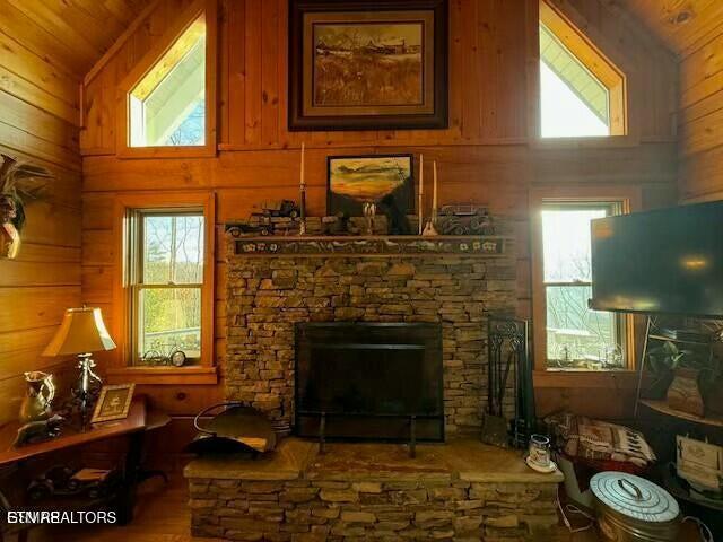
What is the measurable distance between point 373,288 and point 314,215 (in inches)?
29.1

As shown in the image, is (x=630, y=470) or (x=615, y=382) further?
(x=615, y=382)

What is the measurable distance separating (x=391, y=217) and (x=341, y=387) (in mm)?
1257

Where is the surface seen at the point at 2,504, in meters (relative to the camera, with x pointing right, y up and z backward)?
(-1.87, -1.21, -1.61)

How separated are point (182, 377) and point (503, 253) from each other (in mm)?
2548

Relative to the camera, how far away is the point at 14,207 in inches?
75.4

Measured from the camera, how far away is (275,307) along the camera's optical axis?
7.38ft

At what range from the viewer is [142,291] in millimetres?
2508

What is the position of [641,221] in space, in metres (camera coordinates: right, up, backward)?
(1.79, 0.31, -1.98)

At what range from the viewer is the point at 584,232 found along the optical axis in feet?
7.87

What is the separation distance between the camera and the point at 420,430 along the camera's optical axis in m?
2.12

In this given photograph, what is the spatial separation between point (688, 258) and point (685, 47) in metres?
1.65

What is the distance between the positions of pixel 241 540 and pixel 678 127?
409cm

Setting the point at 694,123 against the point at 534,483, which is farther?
the point at 694,123

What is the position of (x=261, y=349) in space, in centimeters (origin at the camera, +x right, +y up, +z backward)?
(-72, -57, -223)

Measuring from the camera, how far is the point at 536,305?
2326 mm

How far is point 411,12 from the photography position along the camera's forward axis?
2389mm

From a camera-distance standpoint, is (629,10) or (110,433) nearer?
(110,433)

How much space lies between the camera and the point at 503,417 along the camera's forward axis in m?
2.08

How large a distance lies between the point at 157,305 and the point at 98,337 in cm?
48

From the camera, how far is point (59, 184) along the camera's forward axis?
2309 millimetres
